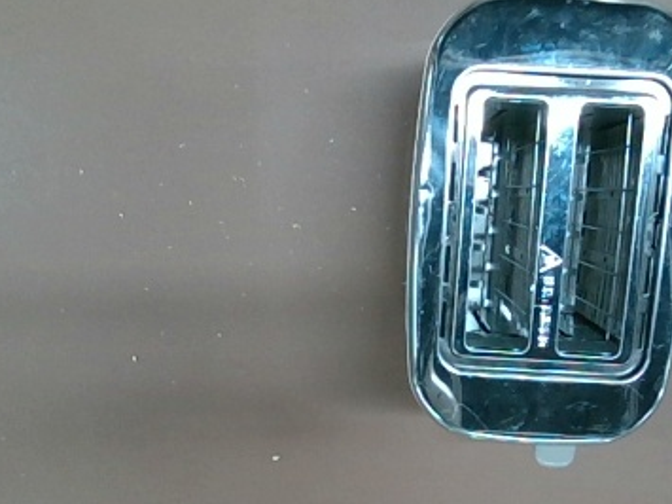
the surface at (265, 59) camera depth (cm): 58.4
extra camera distance the surface at (332, 228) compared to the surface at (640, 8) (cm): 20.3
the surface at (315, 44) → the surface at (341, 31) length (cm): 2.3
sensor-to-surface at (341, 31) distance (cm): 57.7
3D distance between the surface at (640, 8) and the surface at (265, 59) (cm): 29.1
the surface at (315, 44) distance from lens (cm): 58.0
